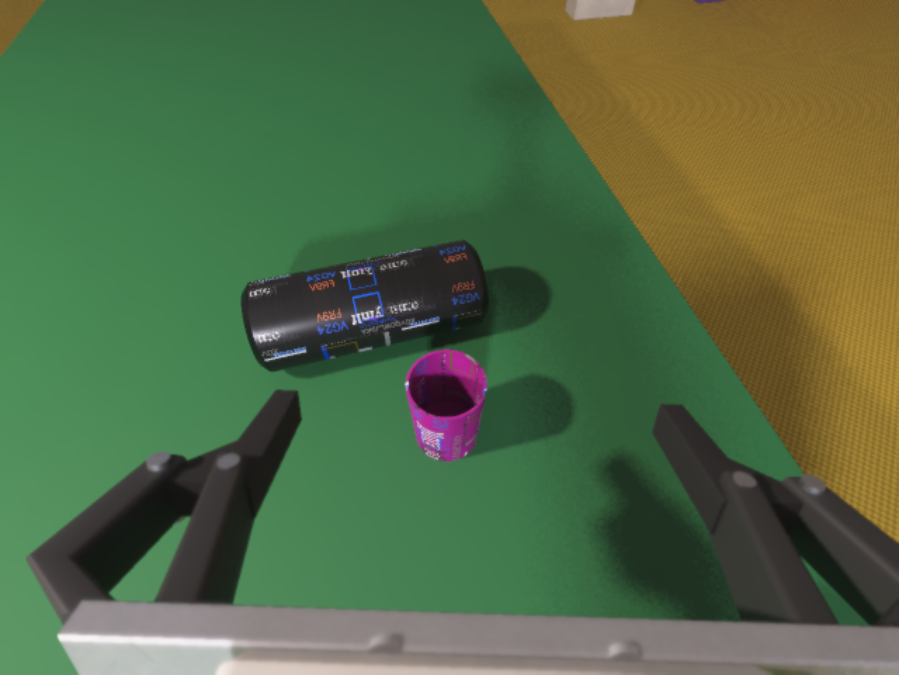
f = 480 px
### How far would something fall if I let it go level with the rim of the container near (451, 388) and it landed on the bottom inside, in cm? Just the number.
5

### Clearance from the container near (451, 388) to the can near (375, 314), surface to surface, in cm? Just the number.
4

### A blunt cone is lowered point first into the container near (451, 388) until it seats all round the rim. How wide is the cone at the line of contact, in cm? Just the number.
4

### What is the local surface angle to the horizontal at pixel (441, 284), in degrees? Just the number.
37

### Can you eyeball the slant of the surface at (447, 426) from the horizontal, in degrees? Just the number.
88

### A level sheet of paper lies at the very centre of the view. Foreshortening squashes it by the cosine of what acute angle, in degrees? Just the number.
37

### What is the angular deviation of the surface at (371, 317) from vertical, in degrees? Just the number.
32

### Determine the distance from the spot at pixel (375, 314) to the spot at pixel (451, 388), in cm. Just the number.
6

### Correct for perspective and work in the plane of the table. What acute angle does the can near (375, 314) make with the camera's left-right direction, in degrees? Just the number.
16

